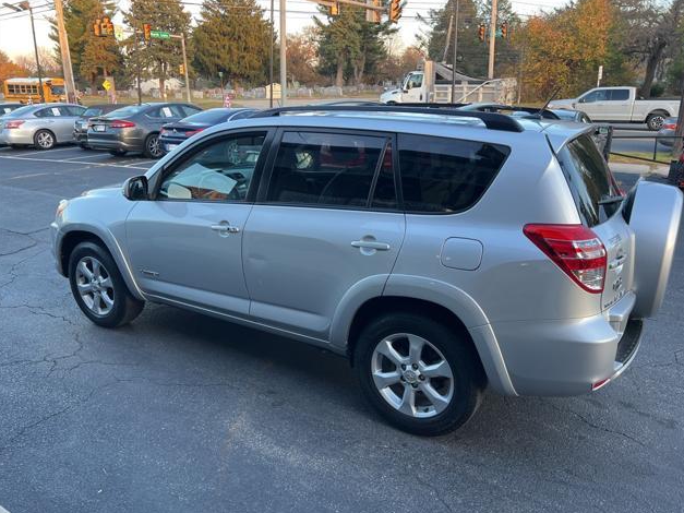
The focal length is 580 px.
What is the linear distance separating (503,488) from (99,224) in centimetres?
340

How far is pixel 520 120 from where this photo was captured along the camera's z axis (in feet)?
10.6

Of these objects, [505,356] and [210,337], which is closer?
[505,356]

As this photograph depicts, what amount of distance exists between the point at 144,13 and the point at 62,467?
74.0m

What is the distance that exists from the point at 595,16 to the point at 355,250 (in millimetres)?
39234

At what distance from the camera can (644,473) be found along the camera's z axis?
9.59 ft

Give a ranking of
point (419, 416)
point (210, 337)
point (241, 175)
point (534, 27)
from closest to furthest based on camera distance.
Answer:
point (419, 416) < point (241, 175) < point (210, 337) < point (534, 27)

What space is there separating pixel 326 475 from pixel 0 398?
220 centimetres

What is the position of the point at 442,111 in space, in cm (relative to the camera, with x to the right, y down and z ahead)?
(62, -90, 357)

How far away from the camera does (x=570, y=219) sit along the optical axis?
8.93ft

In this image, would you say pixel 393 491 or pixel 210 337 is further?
pixel 210 337

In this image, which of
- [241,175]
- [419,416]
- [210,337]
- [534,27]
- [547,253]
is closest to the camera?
[547,253]

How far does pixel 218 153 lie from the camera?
402 centimetres

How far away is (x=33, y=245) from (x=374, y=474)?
20.9 feet

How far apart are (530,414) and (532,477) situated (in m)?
0.64

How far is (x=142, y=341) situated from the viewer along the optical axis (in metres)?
4.51

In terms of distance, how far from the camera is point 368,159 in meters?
3.27

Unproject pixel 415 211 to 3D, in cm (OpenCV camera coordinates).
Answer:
(39, -24, 306)

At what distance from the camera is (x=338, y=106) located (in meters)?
3.82

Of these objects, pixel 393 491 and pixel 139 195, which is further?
pixel 139 195

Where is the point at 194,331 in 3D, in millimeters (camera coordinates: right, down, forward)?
(-1203, 610, 4709)

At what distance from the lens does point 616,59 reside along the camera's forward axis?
131ft

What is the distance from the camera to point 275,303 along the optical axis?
11.9 feet
